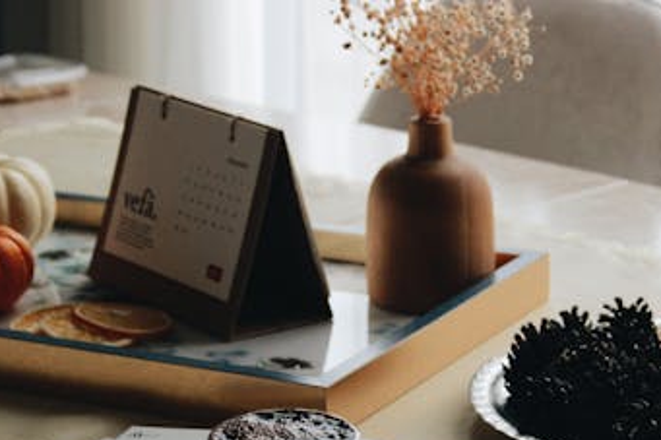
The desk calendar located at (208, 221) is roughly 13 centimeters across.
In this image, the depth of the desk calendar located at (208, 221) is roughly 148 centimeters.
